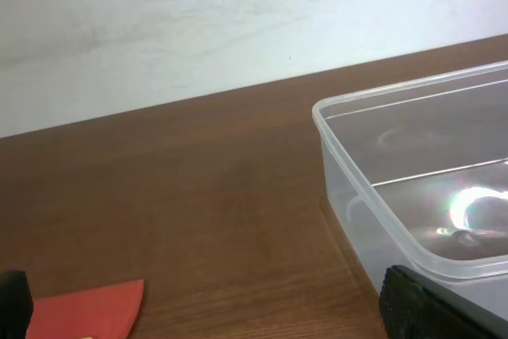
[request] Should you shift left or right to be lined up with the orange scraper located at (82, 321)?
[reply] left
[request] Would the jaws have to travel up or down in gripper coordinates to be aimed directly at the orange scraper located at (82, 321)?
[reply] down
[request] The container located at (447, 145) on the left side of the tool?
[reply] no
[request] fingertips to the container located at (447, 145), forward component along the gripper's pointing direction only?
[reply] 23.7 cm
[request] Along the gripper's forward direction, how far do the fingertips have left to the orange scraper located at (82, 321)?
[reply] 12.6 cm
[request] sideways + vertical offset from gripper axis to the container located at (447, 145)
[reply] right by 21.9 cm, down by 6.7 cm
